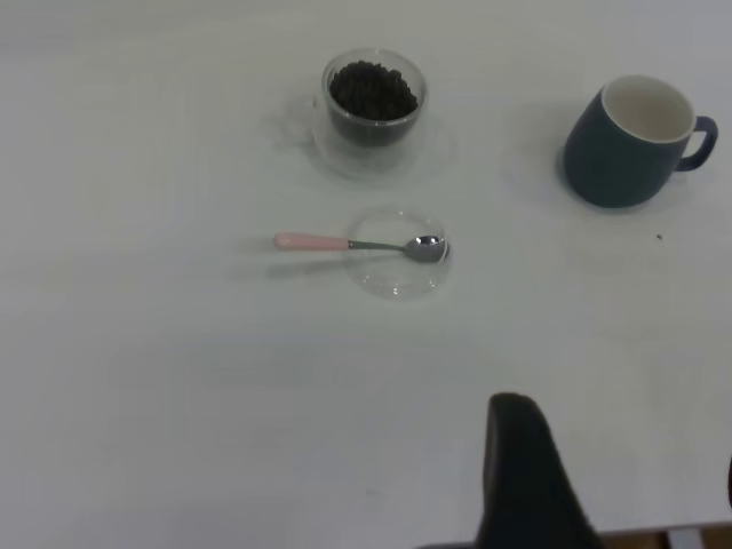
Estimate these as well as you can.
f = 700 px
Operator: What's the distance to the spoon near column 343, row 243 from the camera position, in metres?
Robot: 0.565 m
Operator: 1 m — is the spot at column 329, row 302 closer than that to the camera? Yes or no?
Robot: Yes
